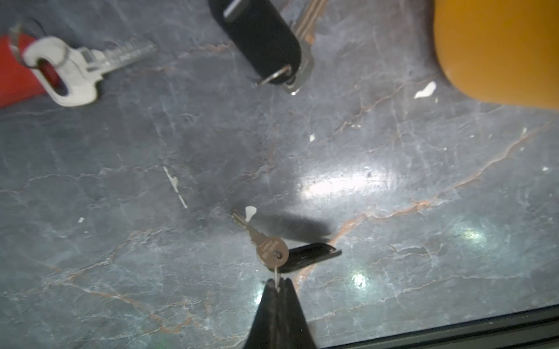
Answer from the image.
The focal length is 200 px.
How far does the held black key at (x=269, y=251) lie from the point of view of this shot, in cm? 10.0 centimetres or so.
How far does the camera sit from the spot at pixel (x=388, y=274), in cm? About 14.7 centimetres from the camera.
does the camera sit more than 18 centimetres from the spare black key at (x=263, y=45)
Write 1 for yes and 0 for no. 0
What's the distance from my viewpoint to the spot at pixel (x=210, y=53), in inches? 3.6 inches, roughly.
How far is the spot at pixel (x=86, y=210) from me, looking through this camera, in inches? The camera is 4.4 inches from the spot at pixel (x=86, y=210).
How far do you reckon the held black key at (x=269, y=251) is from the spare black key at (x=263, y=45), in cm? Straight line: 9.2 centimetres.
